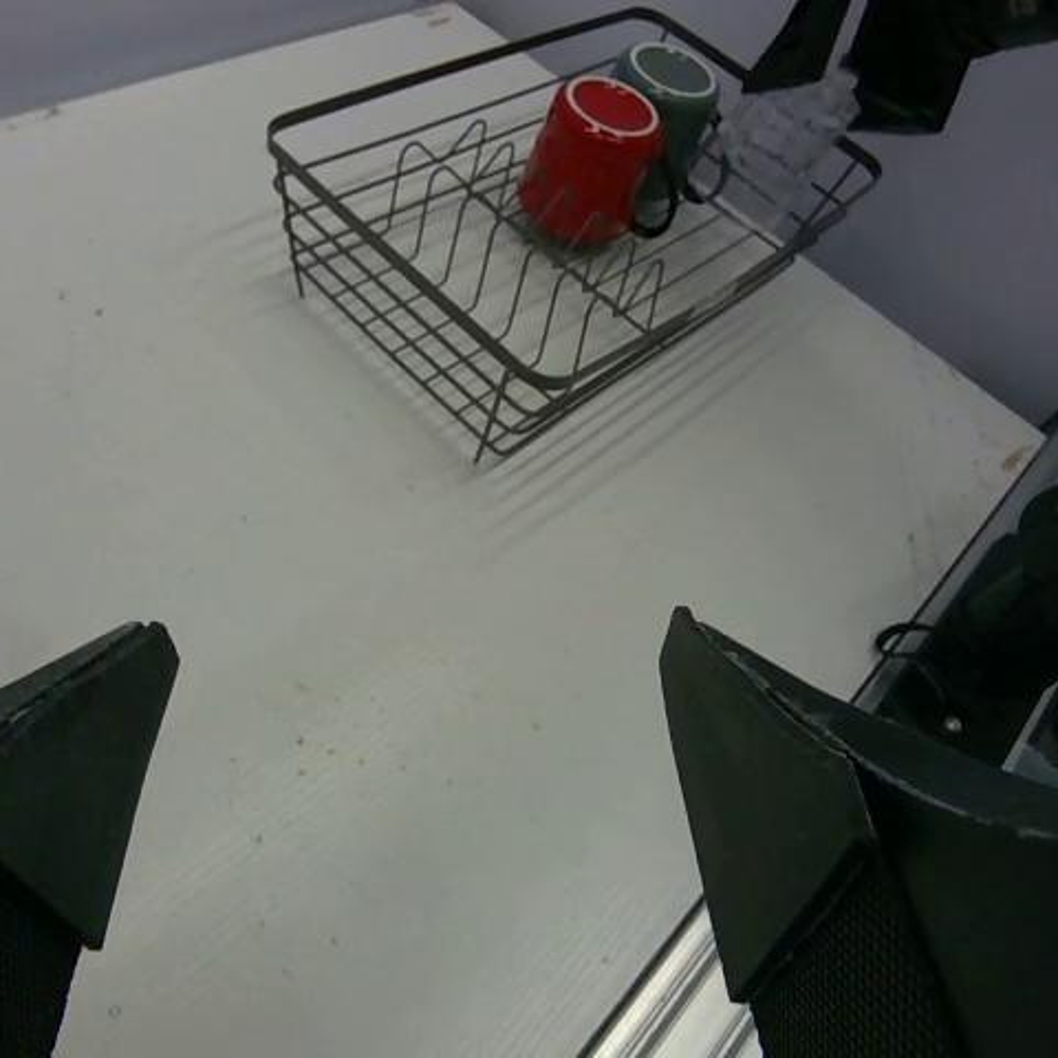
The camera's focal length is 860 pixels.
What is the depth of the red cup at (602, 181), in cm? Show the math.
True size: about 11.4 cm
Opposite edges: (577, 243), (640, 93)
Size in pixels = sqrt((640 - 577)^2 + (243 - 93)^2) = 163 px
Distance = focal length * true size / size in pixels = 860 * 11.4 / 163 = 60.1 cm
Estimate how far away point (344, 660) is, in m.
0.455
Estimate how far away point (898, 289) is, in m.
0.766
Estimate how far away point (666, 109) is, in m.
0.643
